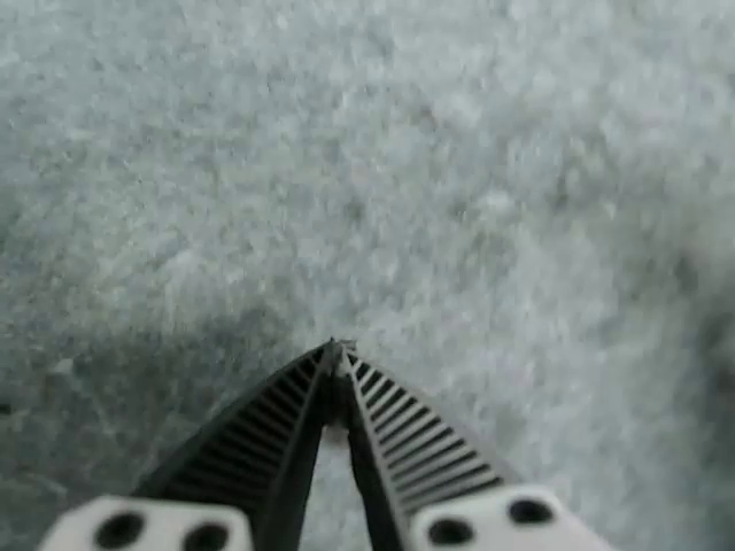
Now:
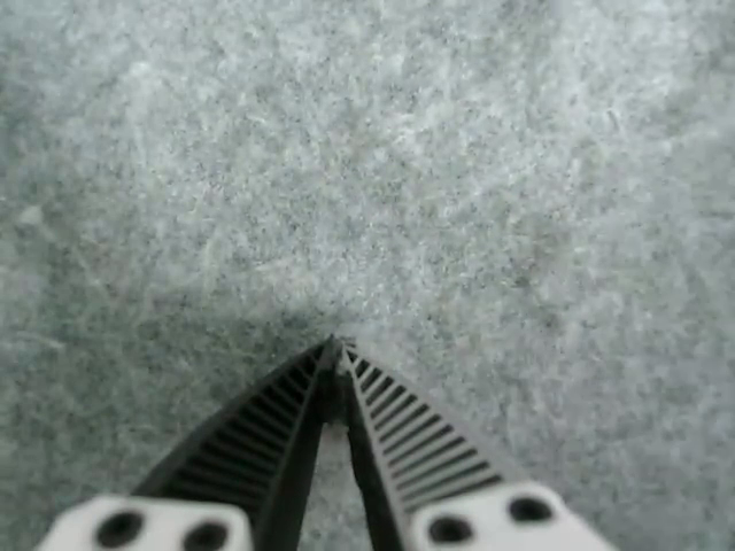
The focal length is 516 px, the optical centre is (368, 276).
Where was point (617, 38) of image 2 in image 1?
[560, 275]
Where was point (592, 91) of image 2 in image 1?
[540, 313]
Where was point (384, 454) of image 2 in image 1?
on the gripper
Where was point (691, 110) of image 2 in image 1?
[619, 337]
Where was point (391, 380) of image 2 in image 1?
on the gripper
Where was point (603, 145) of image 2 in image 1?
[550, 357]
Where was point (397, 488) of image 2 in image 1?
on the gripper
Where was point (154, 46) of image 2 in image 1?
[198, 238]
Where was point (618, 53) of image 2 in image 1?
[561, 286]
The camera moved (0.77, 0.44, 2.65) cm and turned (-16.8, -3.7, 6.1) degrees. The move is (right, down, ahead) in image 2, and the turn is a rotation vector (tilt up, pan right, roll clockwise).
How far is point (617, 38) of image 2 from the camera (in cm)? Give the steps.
In image 1: (560, 275)
Lens distortion: small
Without the rotation = (560, 275) rotated by (16.8, 3.7, -6.1) degrees = (601, 93)
Shift in y = 93 - 38 = 55 px
Pixels from centre = 93 - 276 = -183 px
Depth = (focal length * move down - pixels from centre * move ahead) / shift = (516 * 0.44 - (-183) * 2.65) / 55 = (227.04 - (-484.95)) / 55 = 711.99 / 55 = 12.9 cm
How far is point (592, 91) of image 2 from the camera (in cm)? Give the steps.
In image 1: (540, 313)
Lens distortion: small
Without the rotation = (540, 313) rotated by (16.8, 3.7, -6.1) degrees = (578, 137)
Shift in y = 137 - 91 = 46 px
Pixels from centre = 137 - 276 = -139 px
Depth = (focal length * move down - pixels from centre * move ahead) / shift = (516 * 0.44 - (-139) * 2.65) / 46 = (227.04 - (-368.35)) / 46 = 595.39 / 46 = 12.9 cm
